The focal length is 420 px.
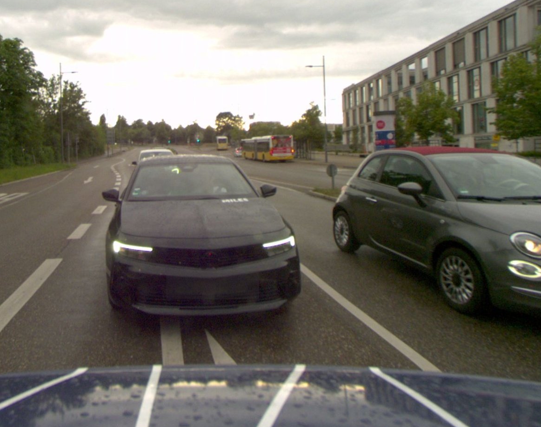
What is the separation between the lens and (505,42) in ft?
160

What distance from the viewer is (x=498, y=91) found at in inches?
848

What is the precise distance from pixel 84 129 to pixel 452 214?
6373cm

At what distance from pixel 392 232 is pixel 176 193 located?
2.92m

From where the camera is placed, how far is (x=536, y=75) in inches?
807

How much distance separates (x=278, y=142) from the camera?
47331mm

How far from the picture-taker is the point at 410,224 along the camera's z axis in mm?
5107

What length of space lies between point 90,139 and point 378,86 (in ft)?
172

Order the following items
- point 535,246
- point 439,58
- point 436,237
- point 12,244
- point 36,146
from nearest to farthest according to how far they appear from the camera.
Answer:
point 535,246 < point 436,237 < point 12,244 < point 36,146 < point 439,58

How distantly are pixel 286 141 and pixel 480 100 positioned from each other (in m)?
22.0

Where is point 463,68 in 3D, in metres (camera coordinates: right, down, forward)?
(21.30, -17.34, 55.27)

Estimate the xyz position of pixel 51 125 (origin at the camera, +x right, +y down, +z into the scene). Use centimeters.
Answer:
(-2950, -1167, 5092)

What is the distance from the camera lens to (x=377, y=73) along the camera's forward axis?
81.5 meters

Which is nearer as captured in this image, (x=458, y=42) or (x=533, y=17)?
(x=533, y=17)

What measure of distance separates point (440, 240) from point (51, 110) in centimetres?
5459

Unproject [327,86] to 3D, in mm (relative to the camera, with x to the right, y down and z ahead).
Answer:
(4873, -12306, 42096)

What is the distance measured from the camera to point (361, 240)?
5.96 metres

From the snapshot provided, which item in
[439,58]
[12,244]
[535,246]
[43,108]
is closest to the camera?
[535,246]

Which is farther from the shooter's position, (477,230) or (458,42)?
(458,42)

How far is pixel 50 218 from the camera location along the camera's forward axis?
998 centimetres

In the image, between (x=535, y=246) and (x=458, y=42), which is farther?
(x=458, y=42)

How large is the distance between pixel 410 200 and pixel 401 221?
332 millimetres

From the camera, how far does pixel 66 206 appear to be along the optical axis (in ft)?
39.5
